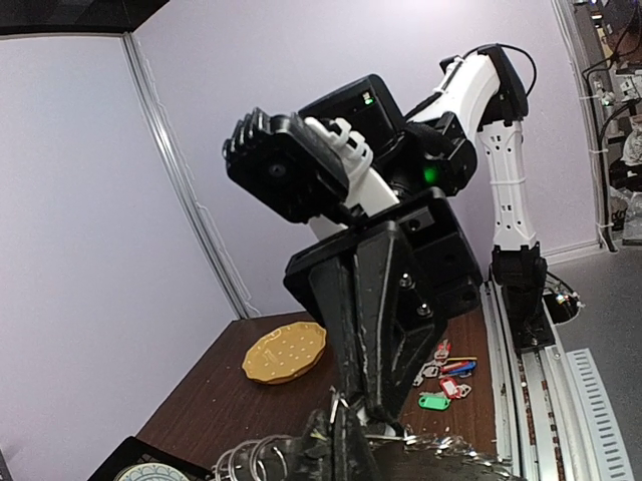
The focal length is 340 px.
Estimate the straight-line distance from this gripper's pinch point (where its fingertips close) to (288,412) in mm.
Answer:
510

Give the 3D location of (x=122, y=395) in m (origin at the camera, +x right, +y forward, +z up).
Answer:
(-0.456, 0.598, -0.317)

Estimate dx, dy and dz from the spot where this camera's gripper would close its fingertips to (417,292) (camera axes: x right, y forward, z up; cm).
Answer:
(4.0, 6.2, 3.3)

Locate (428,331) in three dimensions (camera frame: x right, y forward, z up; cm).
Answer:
(4.8, 15.9, -4.0)

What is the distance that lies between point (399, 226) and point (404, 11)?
2.073 feet

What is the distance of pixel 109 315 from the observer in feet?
2.058

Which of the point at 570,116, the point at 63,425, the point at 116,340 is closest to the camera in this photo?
the point at 63,425

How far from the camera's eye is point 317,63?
66.1 cm

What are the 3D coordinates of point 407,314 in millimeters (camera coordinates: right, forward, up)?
(38, 160, -31)

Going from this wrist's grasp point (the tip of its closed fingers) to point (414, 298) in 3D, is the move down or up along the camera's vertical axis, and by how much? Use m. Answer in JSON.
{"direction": "up", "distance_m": 0.030}

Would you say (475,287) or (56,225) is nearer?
(475,287)

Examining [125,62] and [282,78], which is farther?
[125,62]

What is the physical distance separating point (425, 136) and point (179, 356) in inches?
31.23

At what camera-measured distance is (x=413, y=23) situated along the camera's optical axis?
0.565 meters

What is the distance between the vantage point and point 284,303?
97.8 cm

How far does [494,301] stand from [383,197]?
0.554m

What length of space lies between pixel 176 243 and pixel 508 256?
2.621 ft

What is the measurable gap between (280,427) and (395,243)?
0.485 metres

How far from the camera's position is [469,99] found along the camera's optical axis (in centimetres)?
32.1

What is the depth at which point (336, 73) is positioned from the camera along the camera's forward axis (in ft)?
2.165

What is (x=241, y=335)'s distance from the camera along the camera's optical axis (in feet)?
2.886

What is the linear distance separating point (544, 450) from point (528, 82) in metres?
0.640

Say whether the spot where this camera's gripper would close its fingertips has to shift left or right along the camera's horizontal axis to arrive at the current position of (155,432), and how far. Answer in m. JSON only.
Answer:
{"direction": "left", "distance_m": 0.371}

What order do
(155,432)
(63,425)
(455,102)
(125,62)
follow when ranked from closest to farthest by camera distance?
(455,102), (63,425), (155,432), (125,62)

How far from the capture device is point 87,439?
0.486 m

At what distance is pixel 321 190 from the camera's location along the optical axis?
0.145 meters
